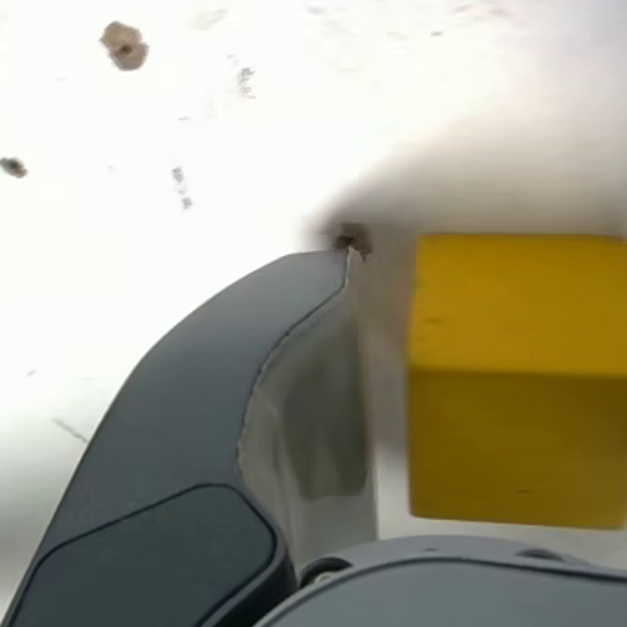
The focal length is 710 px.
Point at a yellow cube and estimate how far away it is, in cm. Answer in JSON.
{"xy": [533, 378], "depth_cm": 10.8}
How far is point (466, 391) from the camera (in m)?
0.11
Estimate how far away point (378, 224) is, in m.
0.14
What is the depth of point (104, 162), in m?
0.14
